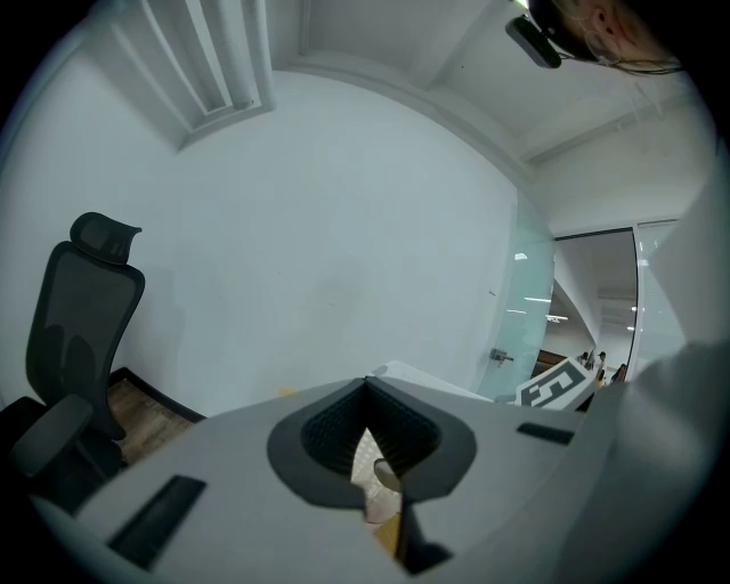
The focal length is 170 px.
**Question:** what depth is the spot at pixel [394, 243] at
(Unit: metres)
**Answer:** Looks like 0.879 m.

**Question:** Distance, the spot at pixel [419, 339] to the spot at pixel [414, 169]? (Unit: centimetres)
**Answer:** About 101.4 cm.

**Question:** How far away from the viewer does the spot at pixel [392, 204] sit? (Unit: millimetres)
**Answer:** Roughly 864 mm from the viewpoint.

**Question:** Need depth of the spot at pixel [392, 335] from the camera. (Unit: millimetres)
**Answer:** Approximately 909 mm.

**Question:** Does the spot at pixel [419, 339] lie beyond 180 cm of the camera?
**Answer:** Nope.

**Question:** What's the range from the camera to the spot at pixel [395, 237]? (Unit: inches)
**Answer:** Approximately 34.6 in.

